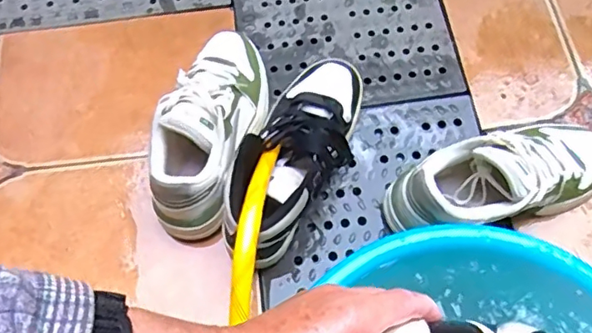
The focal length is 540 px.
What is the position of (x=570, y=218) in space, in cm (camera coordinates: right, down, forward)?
(32.0, 6.0, 63.9)

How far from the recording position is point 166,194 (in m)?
0.58

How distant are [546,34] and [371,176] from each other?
0.32 m

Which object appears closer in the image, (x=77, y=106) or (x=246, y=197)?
(x=246, y=197)

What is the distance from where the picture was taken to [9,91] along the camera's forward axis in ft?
2.51

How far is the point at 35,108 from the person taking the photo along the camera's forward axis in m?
0.74

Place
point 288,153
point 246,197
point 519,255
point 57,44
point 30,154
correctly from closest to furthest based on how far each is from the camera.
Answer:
point 519,255 → point 246,197 → point 288,153 → point 30,154 → point 57,44

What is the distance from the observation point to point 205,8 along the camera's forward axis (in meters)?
0.80

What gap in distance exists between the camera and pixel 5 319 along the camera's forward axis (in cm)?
24.9

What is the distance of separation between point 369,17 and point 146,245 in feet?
1.43

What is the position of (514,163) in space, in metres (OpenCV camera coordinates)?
(0.225, -0.003, 0.565)

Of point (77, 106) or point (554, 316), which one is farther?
point (77, 106)

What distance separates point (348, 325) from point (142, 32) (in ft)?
2.00

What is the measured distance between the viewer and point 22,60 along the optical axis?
0.79m

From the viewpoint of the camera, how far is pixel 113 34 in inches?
31.10

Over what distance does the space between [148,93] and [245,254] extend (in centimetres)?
32.0

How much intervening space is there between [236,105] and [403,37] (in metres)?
0.27

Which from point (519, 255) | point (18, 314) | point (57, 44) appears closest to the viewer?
point (18, 314)

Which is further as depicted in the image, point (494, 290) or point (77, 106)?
point (77, 106)

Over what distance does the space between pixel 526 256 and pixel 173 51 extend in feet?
1.72

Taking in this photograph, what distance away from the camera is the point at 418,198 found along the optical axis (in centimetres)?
56.7

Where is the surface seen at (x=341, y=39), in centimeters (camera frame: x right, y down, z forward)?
(6.3, -17.7, 76.1)

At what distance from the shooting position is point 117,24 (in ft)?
2.63
